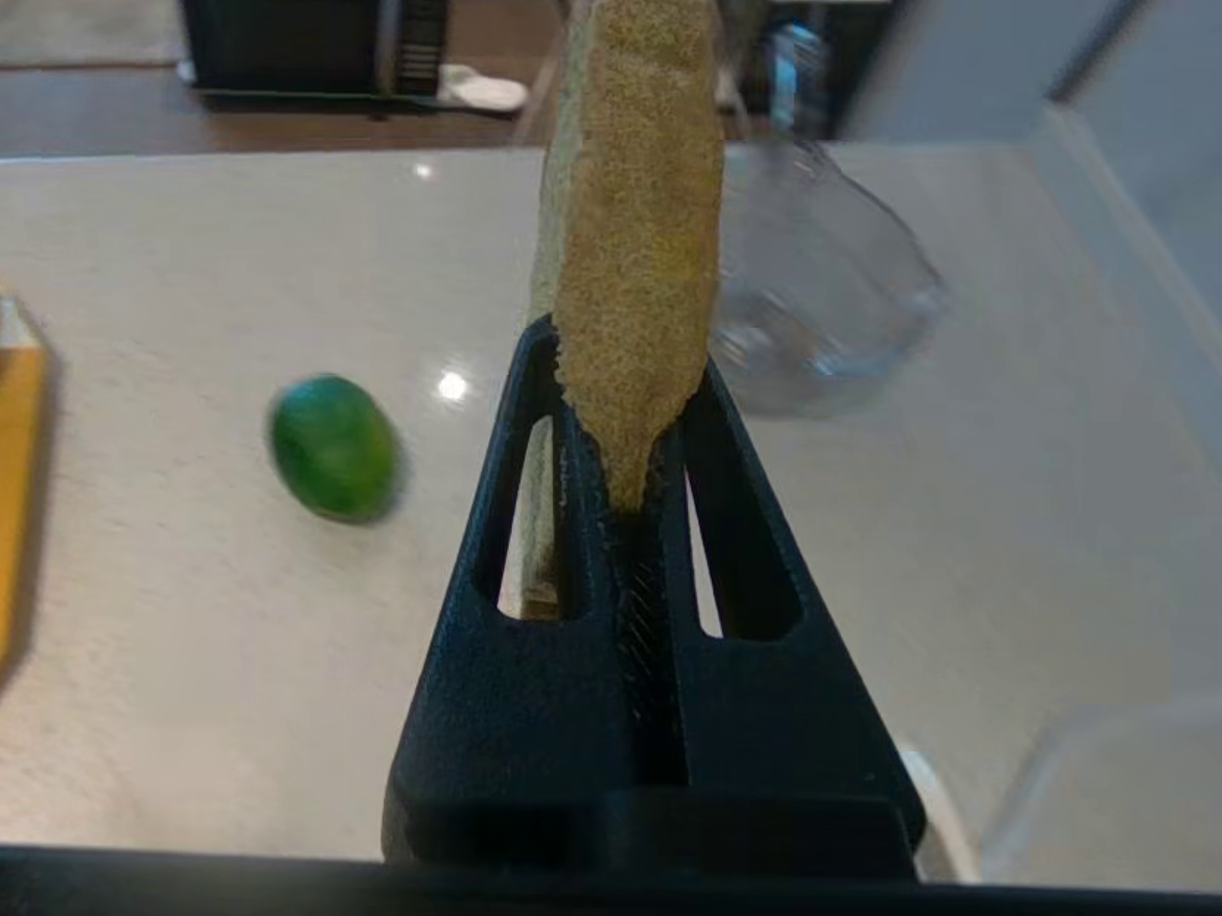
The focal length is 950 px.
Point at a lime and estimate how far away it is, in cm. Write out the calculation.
Pixel: (331, 435)
Edges: (333, 375), (333, 518)
Size in pixels = 518 - 375 = 143 px
True size ≈ 7.6 cm
Distance from the camera = focal length × true size / size in pixels = 950 × 7.6 / 143 = 50.5 cm
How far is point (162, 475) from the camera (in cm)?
52.2
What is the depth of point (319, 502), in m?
0.488
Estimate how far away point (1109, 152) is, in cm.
72.0
